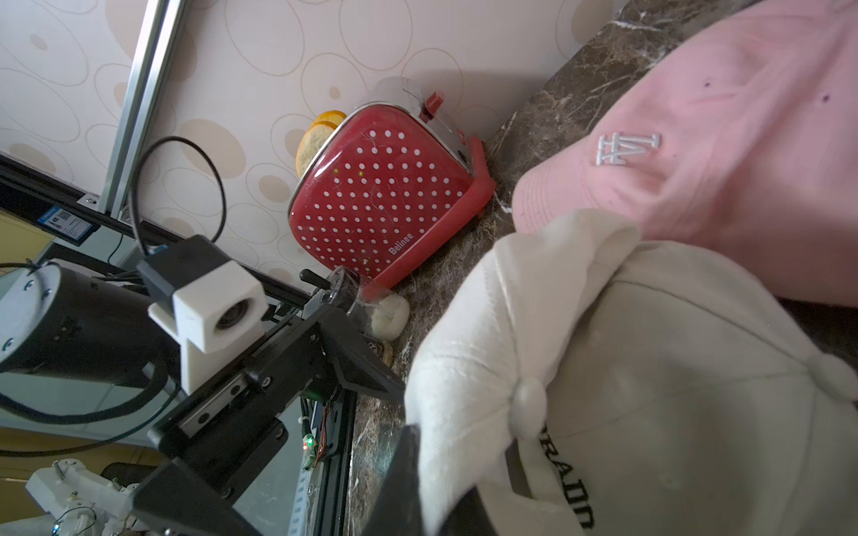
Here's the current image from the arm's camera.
The fingertips would draw level with the white tag at (624, 146) after a forward move of 17 centimetres.
To center on the white tag at (624, 146), the arm must translate right.
